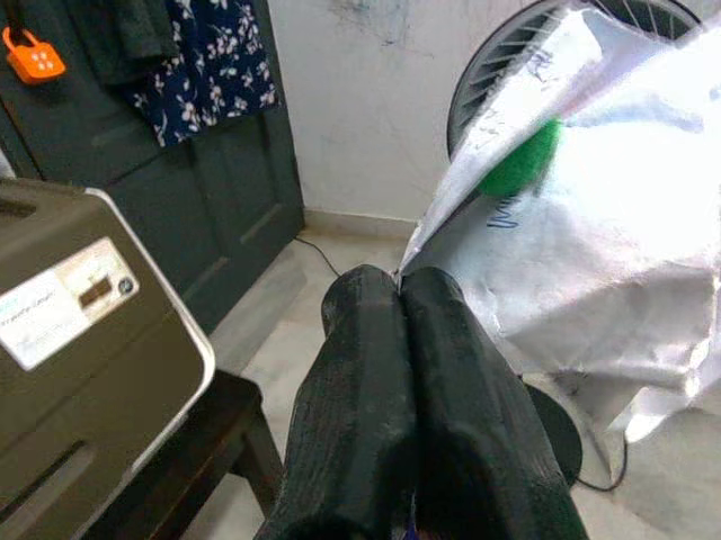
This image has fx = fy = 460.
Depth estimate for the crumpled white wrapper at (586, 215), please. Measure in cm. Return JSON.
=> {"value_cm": 9.9}
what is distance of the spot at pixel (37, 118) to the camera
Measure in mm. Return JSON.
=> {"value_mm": 756}
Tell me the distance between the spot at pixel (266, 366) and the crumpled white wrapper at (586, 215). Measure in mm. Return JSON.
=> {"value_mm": 1088}
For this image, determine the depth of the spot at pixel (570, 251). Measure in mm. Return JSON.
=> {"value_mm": 99}
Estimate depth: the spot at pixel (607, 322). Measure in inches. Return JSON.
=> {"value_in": 3.7}
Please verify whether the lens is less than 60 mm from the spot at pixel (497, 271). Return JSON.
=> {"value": false}
